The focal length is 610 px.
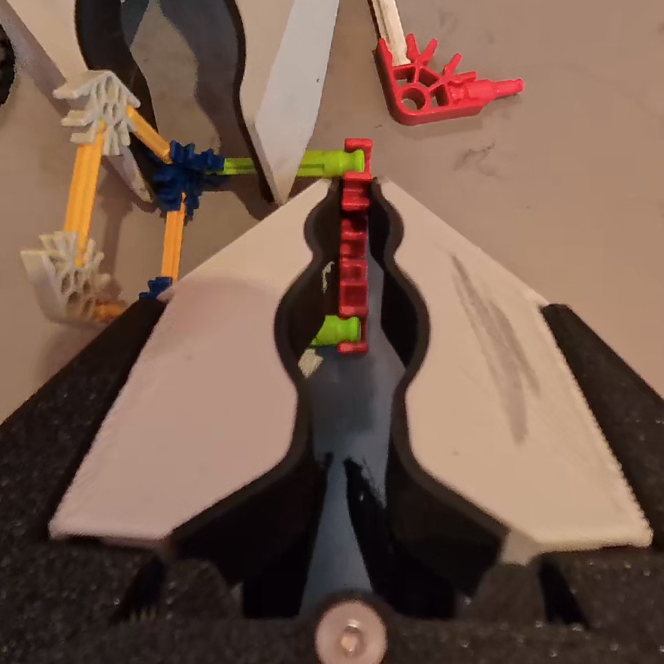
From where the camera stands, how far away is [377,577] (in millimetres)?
146

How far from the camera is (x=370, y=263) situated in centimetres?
15.1

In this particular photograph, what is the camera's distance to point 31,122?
0.150 metres

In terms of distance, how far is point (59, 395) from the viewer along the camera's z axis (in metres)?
0.083

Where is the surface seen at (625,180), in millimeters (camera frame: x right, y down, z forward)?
(81, -43, 159)

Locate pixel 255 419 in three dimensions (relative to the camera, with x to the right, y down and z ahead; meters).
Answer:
(-0.009, 0.010, 0.079)

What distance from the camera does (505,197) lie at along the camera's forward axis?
15.6 centimetres

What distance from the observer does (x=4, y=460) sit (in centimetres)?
7.5

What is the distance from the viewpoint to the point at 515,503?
69 millimetres

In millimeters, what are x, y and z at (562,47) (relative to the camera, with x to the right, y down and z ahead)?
(67, -82, 161)

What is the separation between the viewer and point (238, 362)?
0.285 feet

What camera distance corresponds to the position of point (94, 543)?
6.8cm
